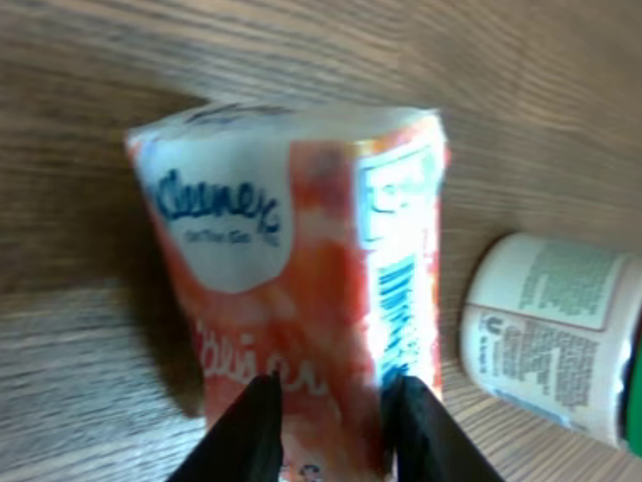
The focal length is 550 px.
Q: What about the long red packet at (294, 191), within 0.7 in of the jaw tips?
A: No.
